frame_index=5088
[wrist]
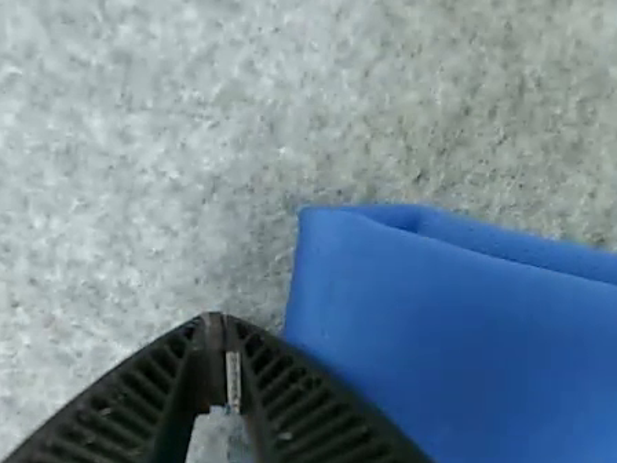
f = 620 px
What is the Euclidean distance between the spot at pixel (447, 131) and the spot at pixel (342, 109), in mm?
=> 22 mm.
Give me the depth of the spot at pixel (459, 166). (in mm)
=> 131 mm.
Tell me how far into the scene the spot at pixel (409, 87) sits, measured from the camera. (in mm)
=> 125 mm.
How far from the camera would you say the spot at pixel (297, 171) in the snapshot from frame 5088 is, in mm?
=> 124 mm.
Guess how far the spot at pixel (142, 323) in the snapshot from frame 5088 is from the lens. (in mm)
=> 124 mm.
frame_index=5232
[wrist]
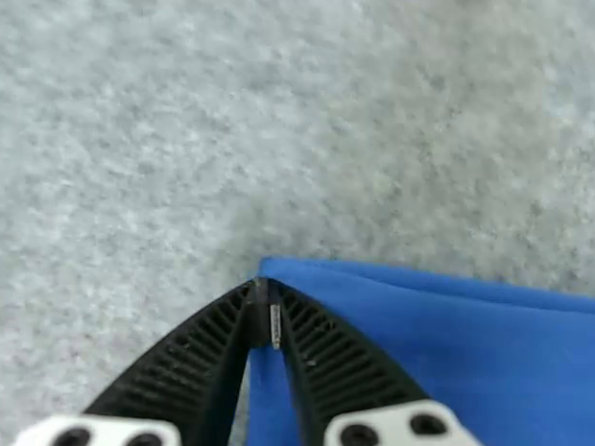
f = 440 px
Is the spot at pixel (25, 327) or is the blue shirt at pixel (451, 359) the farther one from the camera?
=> The blue shirt at pixel (451, 359).
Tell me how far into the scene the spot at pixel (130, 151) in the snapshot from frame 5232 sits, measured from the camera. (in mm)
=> 109 mm.
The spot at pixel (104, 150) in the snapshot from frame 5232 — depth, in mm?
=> 108 mm.
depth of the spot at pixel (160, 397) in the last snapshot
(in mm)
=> 82 mm.
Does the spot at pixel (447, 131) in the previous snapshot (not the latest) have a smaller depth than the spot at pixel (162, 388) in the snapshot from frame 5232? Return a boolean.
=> False
